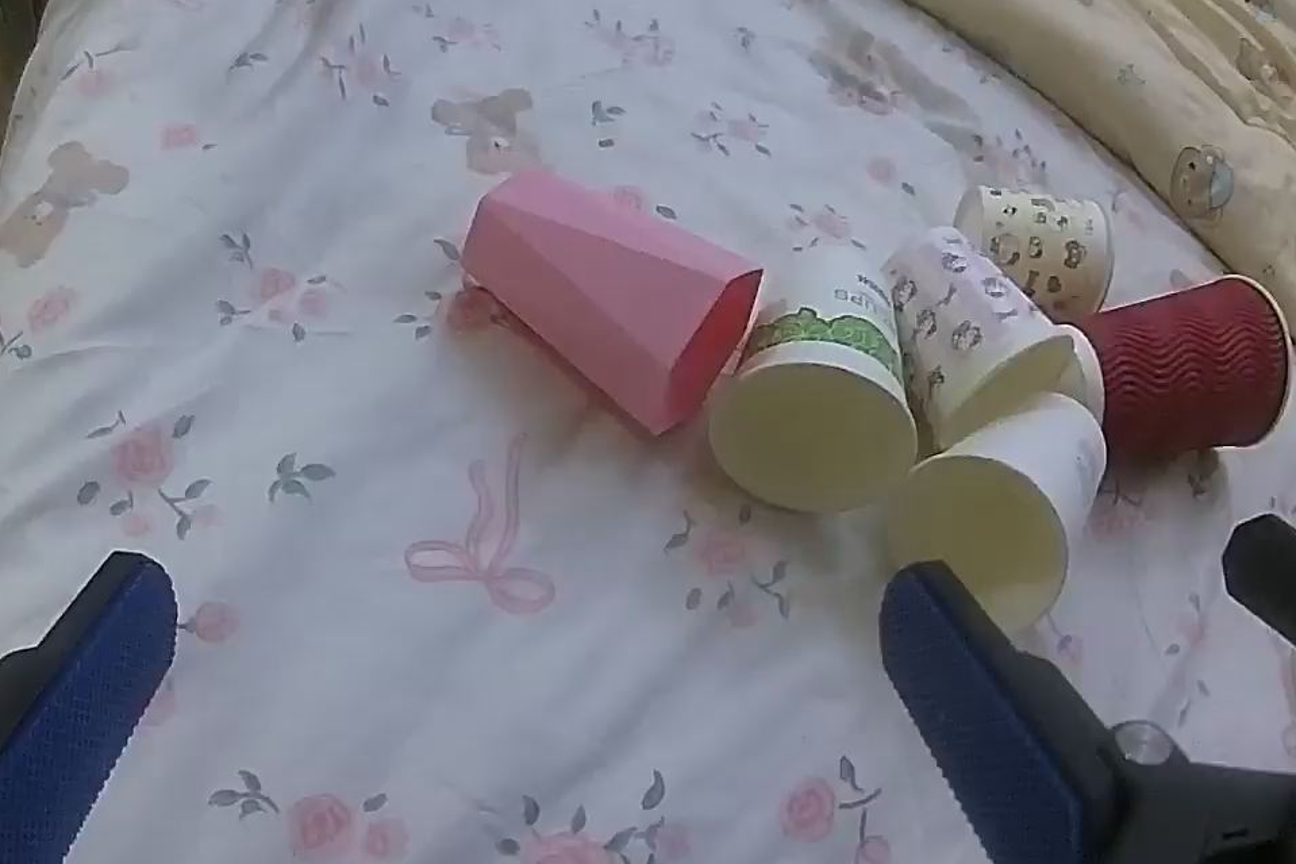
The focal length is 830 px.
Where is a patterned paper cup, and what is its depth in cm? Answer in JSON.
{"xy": [808, 425], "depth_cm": 25.9}
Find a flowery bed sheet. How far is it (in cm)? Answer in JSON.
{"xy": [523, 784], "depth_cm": 21.0}
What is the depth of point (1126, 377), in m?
0.282
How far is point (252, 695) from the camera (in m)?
0.206
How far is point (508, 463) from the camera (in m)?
0.279
